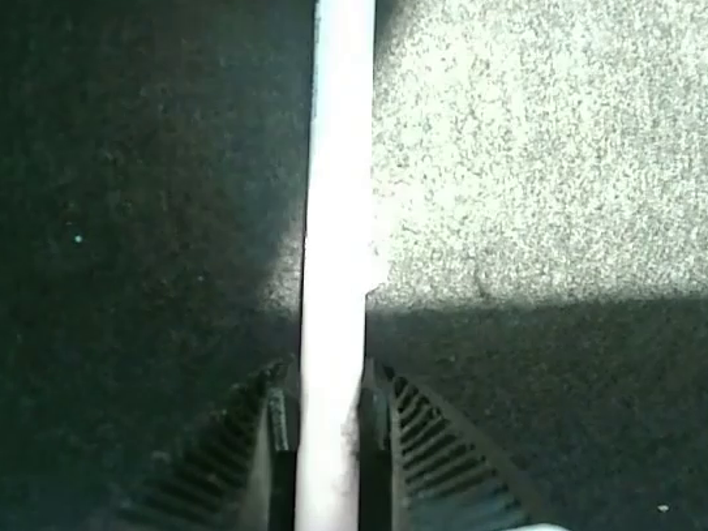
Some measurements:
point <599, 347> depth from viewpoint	13.9 centimetres
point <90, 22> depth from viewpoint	13.3 centimetres
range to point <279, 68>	13.6 centimetres
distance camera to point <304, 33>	13.7 centimetres
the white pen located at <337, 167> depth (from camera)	13.1 centimetres
